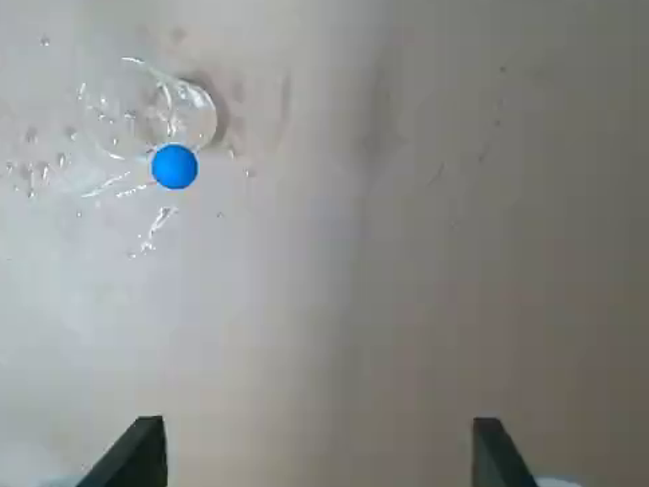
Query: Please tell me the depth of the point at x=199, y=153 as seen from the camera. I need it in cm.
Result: 60.3 cm.
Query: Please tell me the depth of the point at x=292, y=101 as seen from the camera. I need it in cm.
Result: 57.6 cm.
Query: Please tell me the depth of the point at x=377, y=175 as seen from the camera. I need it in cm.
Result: 57.3 cm.
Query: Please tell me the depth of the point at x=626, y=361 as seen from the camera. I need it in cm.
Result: 55.7 cm.
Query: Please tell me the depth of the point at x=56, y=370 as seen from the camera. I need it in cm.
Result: 67.8 cm.
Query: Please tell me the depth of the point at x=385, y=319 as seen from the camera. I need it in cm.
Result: 59.6 cm.
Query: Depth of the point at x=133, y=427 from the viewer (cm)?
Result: 13.7 cm.
